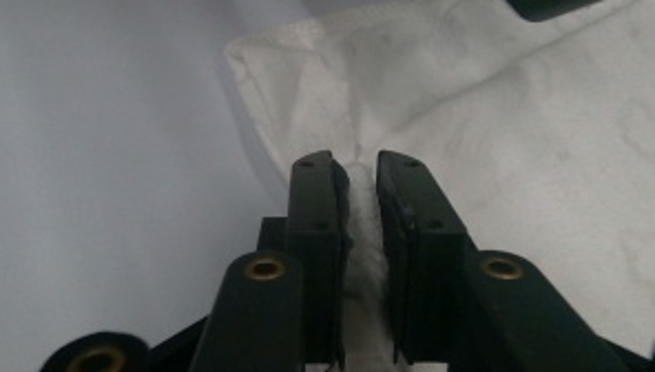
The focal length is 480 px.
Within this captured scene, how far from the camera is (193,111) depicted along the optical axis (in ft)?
0.398

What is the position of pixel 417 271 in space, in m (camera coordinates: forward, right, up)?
(0.073, 0.013, -0.013)

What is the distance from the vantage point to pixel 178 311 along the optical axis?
0.099 m

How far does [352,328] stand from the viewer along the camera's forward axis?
0.085 metres

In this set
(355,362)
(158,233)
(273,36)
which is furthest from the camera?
(273,36)

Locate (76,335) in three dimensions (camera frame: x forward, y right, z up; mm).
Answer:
(95, -50, -30)

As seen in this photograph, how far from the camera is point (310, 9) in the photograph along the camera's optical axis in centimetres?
14.5

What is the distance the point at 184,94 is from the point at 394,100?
0.054 metres

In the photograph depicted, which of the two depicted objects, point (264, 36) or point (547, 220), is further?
point (264, 36)

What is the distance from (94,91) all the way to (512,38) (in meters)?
0.119

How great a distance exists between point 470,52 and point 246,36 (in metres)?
0.063

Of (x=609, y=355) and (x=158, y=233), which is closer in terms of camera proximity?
(x=609, y=355)

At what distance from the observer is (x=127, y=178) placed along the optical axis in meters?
0.111

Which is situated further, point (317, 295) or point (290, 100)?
point (290, 100)

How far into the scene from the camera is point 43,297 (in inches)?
3.82

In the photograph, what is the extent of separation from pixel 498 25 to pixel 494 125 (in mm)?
51

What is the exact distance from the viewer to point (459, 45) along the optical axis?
13.7 centimetres

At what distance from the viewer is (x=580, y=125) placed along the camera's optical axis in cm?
12.1

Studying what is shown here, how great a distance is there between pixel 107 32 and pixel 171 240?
65 millimetres

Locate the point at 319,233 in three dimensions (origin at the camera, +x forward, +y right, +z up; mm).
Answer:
(71, -1, -7)

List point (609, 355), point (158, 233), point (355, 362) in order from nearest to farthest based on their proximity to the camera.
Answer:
1. point (609, 355)
2. point (355, 362)
3. point (158, 233)

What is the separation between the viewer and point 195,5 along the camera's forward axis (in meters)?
0.138

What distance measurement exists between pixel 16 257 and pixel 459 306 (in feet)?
0.293
